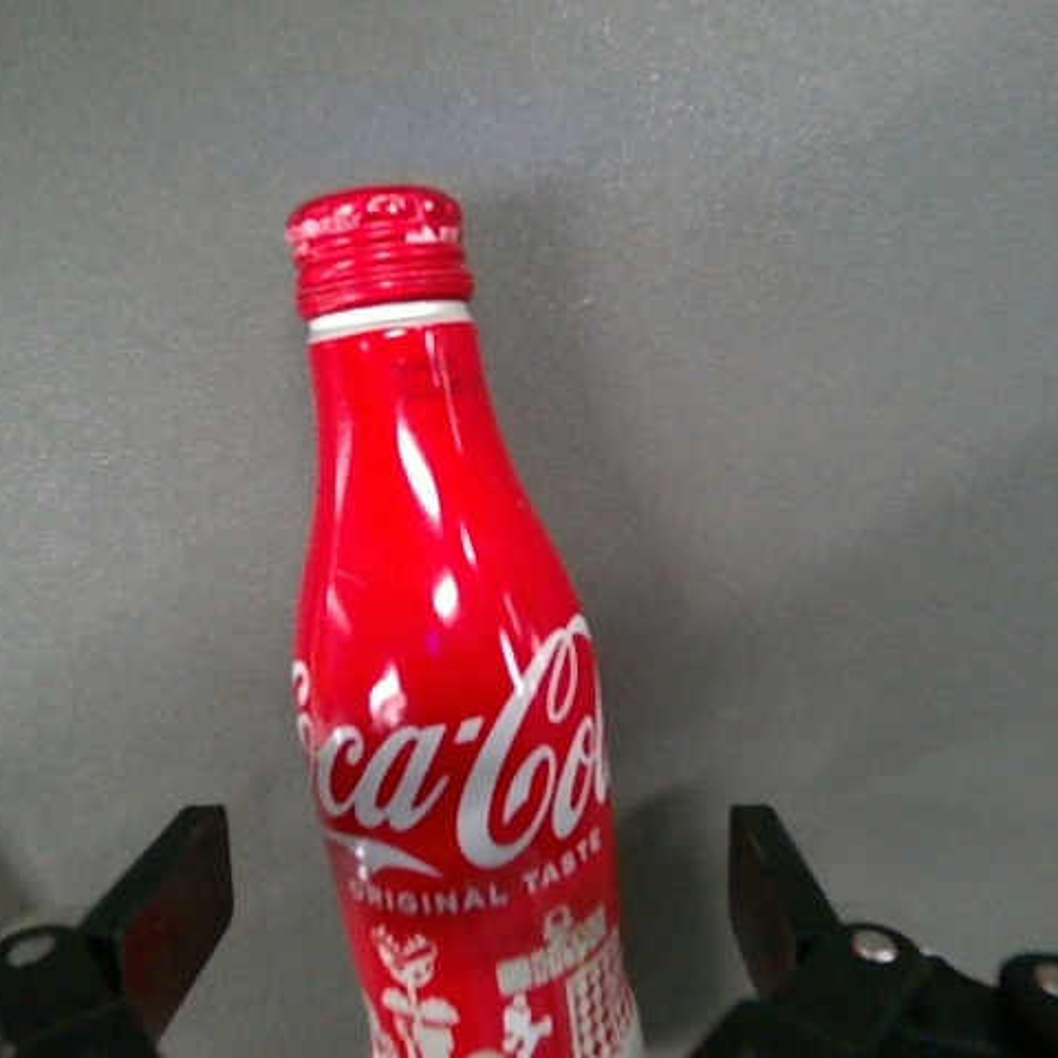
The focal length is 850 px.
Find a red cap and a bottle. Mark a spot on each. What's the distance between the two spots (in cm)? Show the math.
Red cap: pixel (369, 243), depth ≈ 12.4 cm
Bottle: pixel (448, 693), depth ≈ 12.3 cm
Difference across the image ≈ 6.7 cm
Depth difference = 12.4 − 12.3 = 0.1 cm
Total distance = √(difference across the image² + depth difference²) = √(6.7² + 0.1²) = 6.7 cm
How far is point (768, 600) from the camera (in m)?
0.17
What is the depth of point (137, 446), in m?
0.17
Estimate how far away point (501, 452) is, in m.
0.14
